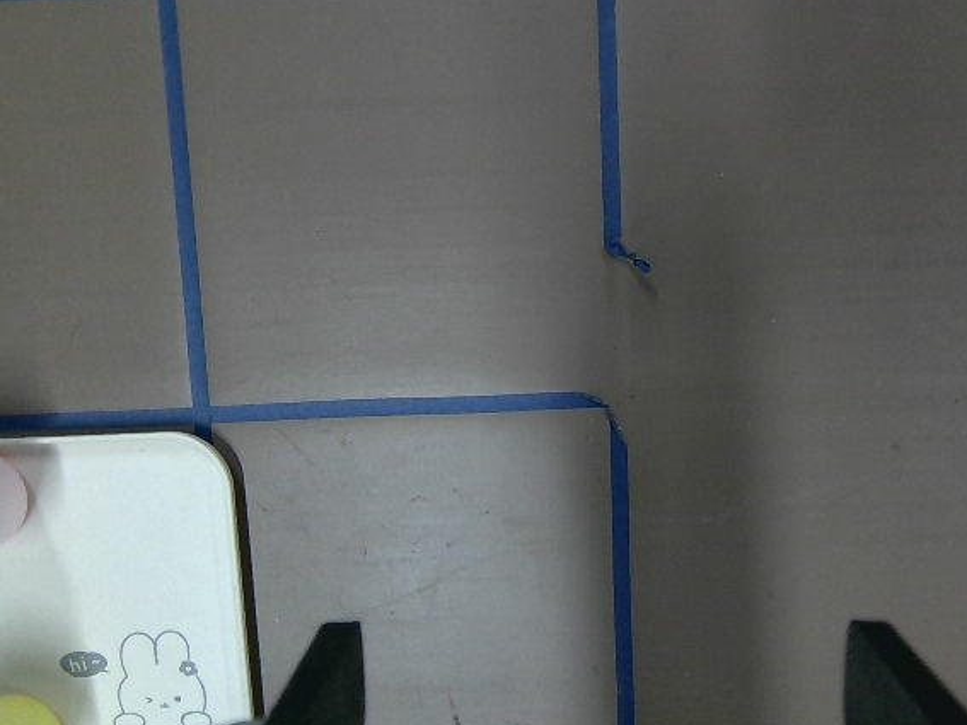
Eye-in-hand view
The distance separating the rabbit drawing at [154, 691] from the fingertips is 43 cm.
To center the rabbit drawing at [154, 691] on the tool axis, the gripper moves 25 cm to the left and 18 cm down.
